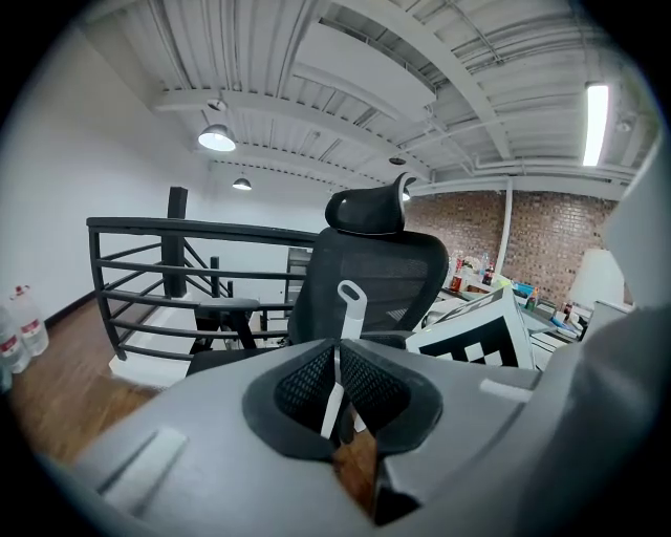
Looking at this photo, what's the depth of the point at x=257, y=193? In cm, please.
around 451.1 cm

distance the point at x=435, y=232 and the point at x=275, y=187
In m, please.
around 4.904 m

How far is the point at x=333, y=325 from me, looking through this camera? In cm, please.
around 41.9 cm

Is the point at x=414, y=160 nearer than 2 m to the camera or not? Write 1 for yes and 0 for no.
0

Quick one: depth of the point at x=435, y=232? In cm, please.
around 336.2 cm

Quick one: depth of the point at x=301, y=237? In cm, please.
around 75.3 cm

